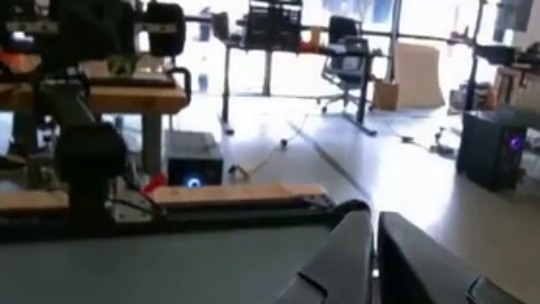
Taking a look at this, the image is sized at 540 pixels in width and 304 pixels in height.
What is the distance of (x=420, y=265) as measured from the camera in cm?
7.6

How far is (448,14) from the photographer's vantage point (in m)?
4.31

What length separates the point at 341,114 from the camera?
425.1 cm

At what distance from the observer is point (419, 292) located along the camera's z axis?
0.07m

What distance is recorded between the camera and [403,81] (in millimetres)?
4117

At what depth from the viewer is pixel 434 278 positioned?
0.233 ft
